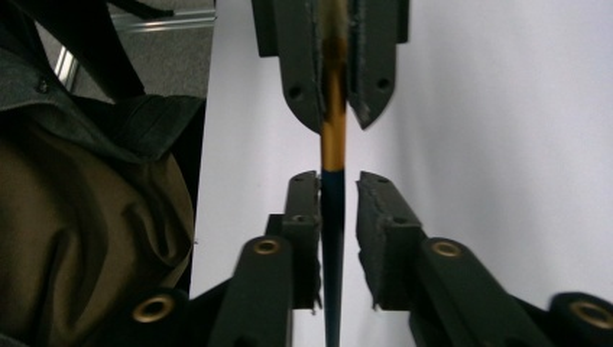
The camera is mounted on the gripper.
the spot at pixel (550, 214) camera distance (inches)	7.6
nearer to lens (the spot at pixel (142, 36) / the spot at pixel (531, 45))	spot at pixel (531, 45)
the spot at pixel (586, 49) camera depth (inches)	9.1
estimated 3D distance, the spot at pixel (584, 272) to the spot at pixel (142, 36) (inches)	49.5
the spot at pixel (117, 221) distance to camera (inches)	11.0
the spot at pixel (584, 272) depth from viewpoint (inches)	7.1
